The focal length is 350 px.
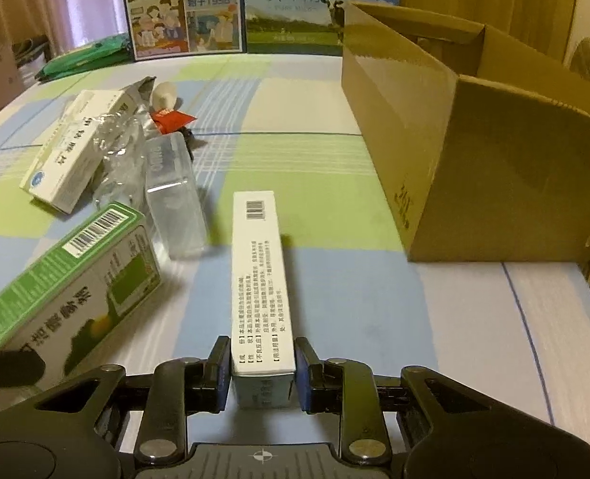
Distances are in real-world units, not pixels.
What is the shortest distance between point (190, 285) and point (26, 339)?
0.358ft

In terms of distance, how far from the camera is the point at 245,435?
0.494 ft

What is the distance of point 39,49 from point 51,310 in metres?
1.689

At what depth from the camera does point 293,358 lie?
0.426 feet

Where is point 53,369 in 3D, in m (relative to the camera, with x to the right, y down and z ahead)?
(-0.124, 0.067, 0.145)

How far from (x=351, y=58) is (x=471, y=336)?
0.334m

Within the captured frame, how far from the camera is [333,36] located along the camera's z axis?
571mm

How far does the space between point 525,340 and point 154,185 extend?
25.5 cm

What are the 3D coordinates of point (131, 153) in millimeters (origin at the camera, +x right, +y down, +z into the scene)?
(-119, -65, 238)

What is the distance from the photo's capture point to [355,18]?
0.336 m

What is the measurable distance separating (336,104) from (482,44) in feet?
0.821

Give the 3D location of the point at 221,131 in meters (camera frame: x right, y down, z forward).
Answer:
(-0.078, -0.118, 0.372)

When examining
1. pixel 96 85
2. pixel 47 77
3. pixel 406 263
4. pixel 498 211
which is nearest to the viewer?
pixel 498 211

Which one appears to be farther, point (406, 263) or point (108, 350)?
point (406, 263)

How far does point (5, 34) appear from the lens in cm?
118.9

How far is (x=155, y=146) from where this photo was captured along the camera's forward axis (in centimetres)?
23.3

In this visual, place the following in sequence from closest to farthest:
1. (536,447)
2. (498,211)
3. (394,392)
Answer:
1. (536,447)
2. (394,392)
3. (498,211)

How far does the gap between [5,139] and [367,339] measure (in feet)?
1.820

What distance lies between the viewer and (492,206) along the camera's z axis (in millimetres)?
204

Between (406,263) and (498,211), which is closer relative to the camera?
(498,211)

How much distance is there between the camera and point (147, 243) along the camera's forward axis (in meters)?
0.191

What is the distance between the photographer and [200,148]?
34.6 centimetres
